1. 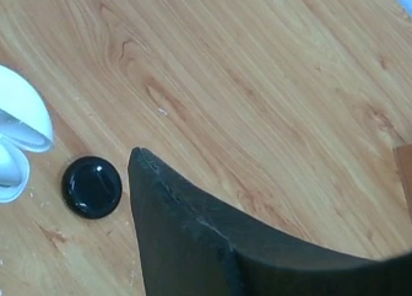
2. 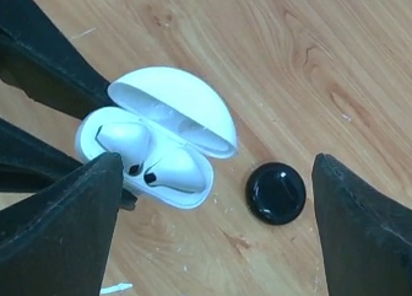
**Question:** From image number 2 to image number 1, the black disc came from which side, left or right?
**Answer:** right

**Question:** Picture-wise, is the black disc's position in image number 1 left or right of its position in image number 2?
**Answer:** left

